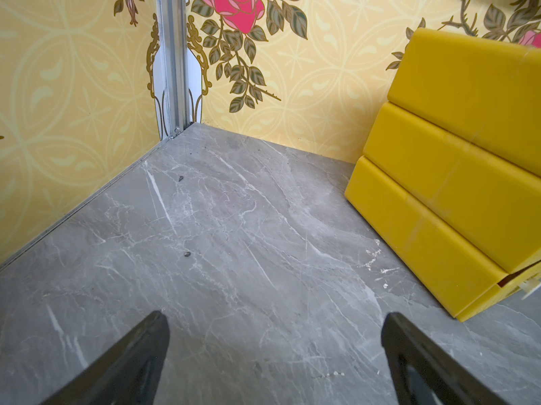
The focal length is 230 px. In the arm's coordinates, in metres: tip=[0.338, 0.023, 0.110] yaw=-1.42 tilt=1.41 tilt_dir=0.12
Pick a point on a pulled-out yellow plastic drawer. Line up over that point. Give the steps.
Pulled-out yellow plastic drawer: at (519, 217)
Where the gripper would land: below the picture
Offset right in the picture ≈ 0.202 m
Offset up in the picture ≈ 0.091 m
Picture right, in the arm's axes = (cos(yaw), sin(yaw)) = (cos(-1.42), sin(-1.42)) = (0.150, -0.989)
Picture up, in the arm's axes = (-sin(yaw), cos(yaw)) = (0.989, 0.150)
Move = offset right × picture right + offset up × picture up = 0.202 × (0.150, -0.989) + 0.091 × (0.989, 0.150) = (0.120, -0.186) m
Target = tip + move = (0.338, 0.023) + (0.120, -0.186) = (0.458, -0.163) m
Length of the move = √(0.120² + (-0.186)²) = 0.221 m
Already lined up (within 0.02 m)? 0.221 ≥ 0.02, so no
